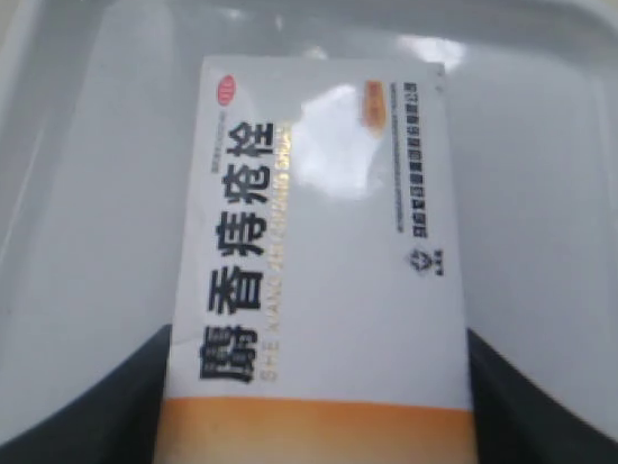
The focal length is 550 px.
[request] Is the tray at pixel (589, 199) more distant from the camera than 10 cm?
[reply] Yes.
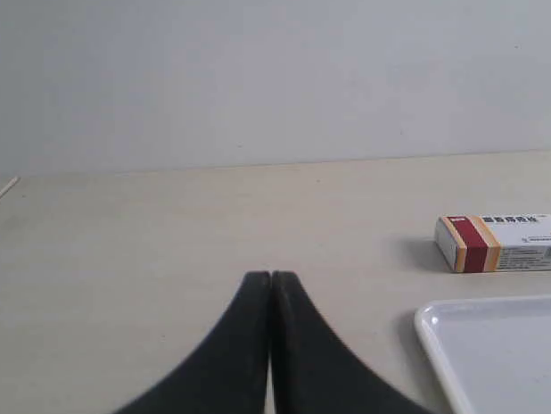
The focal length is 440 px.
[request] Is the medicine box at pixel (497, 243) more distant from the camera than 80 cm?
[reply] No.
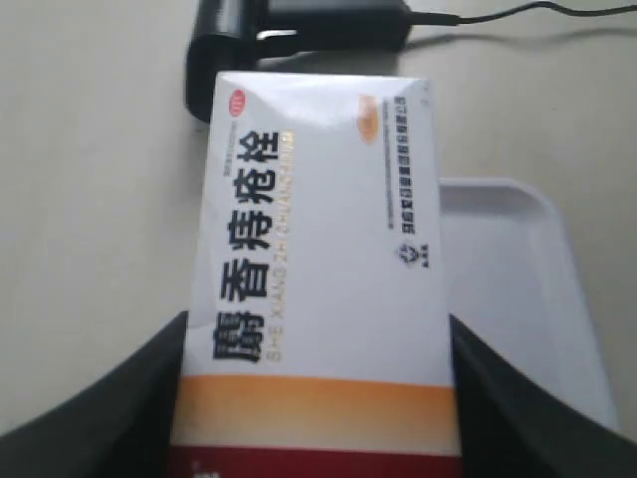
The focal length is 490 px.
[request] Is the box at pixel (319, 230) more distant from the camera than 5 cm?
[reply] Yes.
